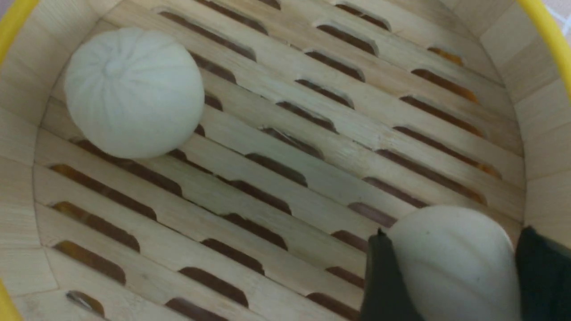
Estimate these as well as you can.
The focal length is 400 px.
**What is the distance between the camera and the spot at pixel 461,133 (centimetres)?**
Somewhere near 17.9 centimetres.

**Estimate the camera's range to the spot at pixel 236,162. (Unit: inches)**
Its depth is about 6.7 inches.

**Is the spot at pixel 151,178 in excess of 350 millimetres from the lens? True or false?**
False

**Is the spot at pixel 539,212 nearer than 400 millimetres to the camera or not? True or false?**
True

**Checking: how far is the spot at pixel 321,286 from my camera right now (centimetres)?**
15.9 centimetres or so.

